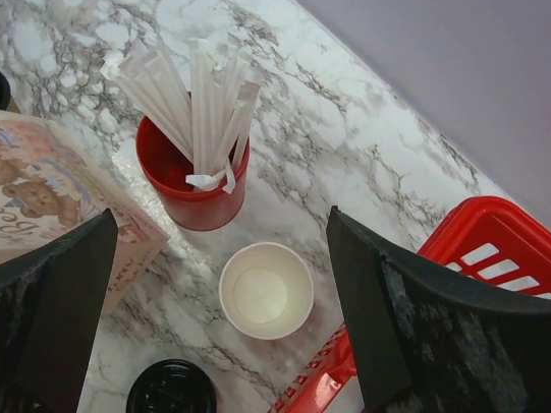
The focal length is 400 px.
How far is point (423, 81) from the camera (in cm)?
52.6
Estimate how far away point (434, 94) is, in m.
0.522
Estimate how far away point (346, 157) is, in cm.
53.1
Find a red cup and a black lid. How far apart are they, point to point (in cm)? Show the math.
Red cup: pixel (197, 210), depth ≈ 39.9 cm
Black lid: pixel (174, 387), depth ≈ 40.4 cm
Offset across the image ≈ 18.3 cm
Depth offset = 40.4 − 39.9 = 0.5 cm
Straight-line distance = √(offset across the image² + depth offset²) = √(18.3² + 0.5²) = 18.3 cm
